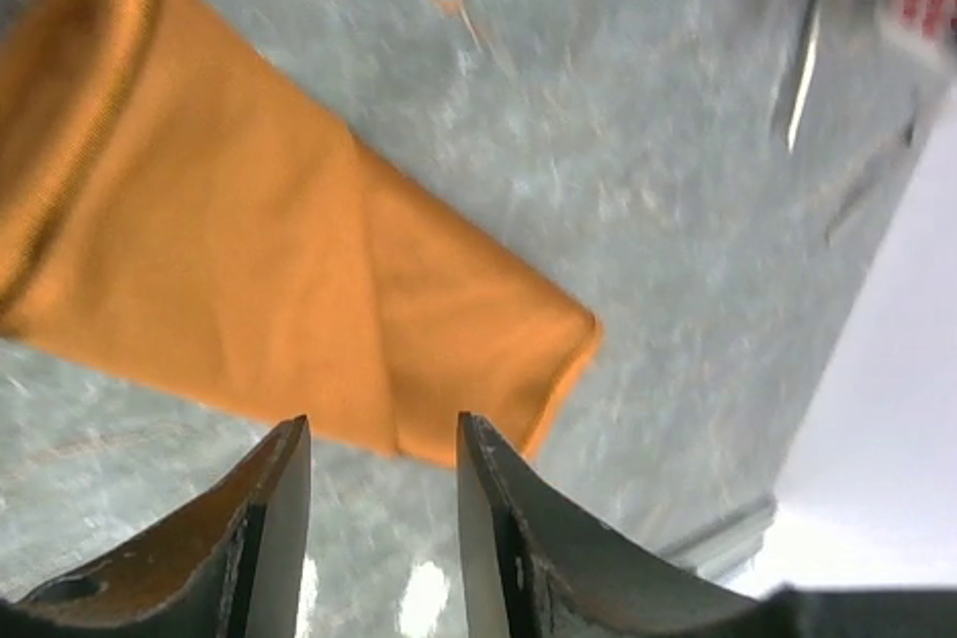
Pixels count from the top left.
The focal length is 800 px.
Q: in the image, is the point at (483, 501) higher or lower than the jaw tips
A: lower
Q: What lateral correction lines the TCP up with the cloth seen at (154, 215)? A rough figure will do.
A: 5cm left
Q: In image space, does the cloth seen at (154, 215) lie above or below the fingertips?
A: above
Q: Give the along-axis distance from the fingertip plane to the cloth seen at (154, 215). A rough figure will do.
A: around 6cm
